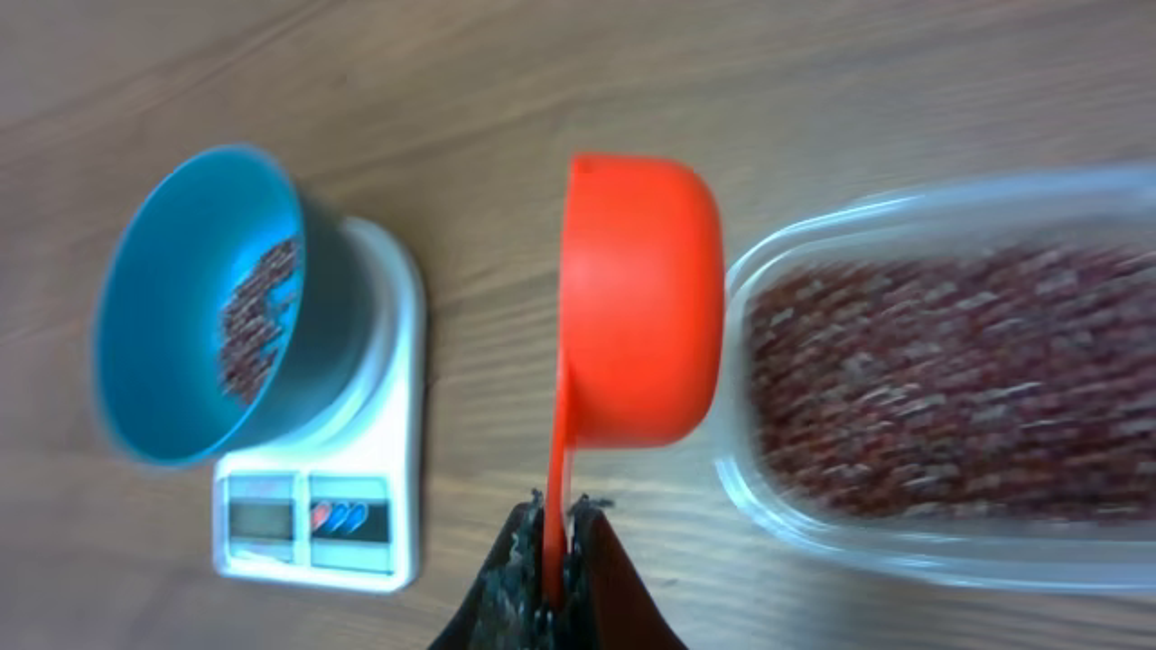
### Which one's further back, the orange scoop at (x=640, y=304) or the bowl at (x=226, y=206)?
The bowl.

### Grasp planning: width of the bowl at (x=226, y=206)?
16.4 cm.

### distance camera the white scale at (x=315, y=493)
34.4 cm.

